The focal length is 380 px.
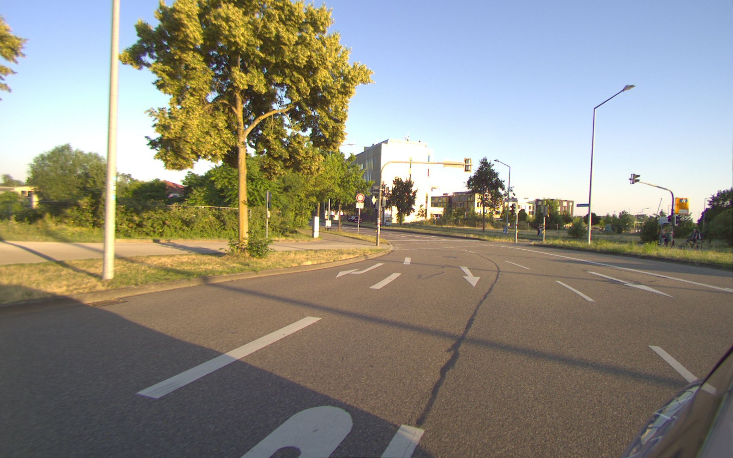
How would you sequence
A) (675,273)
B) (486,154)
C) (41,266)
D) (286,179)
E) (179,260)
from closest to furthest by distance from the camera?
(41,266) < (179,260) < (675,273) < (286,179) < (486,154)

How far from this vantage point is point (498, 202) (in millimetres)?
55034

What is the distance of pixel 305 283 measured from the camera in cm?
878

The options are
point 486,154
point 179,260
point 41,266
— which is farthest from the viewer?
point 486,154

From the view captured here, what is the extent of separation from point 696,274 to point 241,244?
48.9 ft

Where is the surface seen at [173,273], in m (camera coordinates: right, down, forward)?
(-4.49, 1.13, 9.02)

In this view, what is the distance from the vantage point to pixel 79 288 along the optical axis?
6.89 metres

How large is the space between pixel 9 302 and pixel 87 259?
5.46 metres

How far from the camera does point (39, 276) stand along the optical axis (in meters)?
8.04

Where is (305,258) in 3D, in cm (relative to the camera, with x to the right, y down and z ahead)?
(-200, 116, 1356)

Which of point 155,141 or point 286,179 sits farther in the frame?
point 286,179

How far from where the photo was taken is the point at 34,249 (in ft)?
39.4

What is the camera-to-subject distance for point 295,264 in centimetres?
1177

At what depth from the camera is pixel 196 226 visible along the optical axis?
75.3 ft

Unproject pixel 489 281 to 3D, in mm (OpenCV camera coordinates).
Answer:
(3334, 1437, 9907)

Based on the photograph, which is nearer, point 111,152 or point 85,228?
point 111,152

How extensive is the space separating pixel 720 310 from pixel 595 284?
283 centimetres

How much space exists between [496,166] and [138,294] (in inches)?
2193

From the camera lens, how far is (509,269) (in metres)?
12.8

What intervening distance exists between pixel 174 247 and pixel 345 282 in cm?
892

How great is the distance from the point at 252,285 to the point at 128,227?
56.0 ft

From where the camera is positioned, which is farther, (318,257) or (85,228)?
(85,228)

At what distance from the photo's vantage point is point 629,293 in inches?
332
